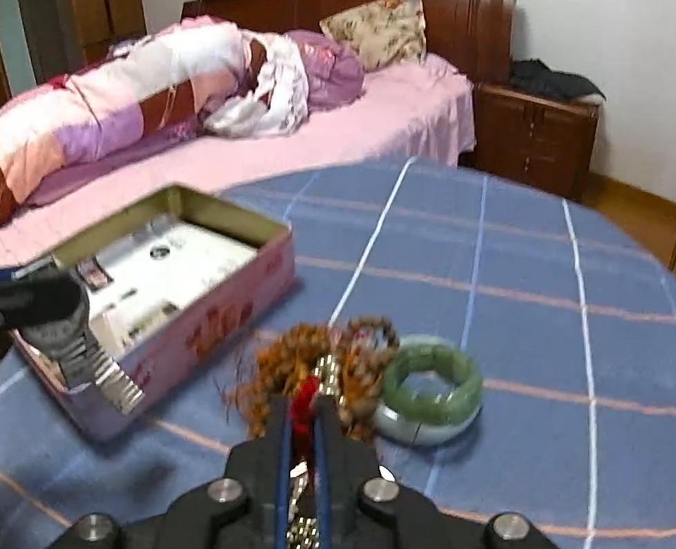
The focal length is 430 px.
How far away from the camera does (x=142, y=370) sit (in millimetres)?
216

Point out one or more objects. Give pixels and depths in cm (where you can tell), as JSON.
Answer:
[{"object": "tin box", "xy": [213, 326], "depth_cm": 26.0}, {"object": "red tassel", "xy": [303, 399]}, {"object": "green jade bangle", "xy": [431, 385]}, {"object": "blue checked tablecloth", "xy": [587, 313], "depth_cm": 28.5}, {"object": "watch", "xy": [89, 358], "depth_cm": 16.0}]

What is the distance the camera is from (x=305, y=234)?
379 mm

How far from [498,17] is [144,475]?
6.333ft

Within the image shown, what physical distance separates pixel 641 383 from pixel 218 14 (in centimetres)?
273.9

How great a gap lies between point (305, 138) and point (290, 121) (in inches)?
3.26

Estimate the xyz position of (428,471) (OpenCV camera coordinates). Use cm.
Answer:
(4.9, 10.1, 19.9)

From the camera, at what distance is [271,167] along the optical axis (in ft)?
2.948

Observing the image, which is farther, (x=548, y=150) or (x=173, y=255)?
(x=548, y=150)

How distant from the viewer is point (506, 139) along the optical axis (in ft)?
5.320

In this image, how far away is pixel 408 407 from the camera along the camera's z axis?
20.1 centimetres

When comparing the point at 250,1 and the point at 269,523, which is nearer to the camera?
the point at 269,523

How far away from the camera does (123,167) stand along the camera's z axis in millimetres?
961

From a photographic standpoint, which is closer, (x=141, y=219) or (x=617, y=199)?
(x=141, y=219)

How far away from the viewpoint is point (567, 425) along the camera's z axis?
21.3cm

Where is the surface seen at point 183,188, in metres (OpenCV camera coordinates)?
(-0.139, -0.080, 0.363)

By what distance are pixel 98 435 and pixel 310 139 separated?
0.941 meters

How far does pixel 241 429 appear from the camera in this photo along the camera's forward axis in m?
0.223
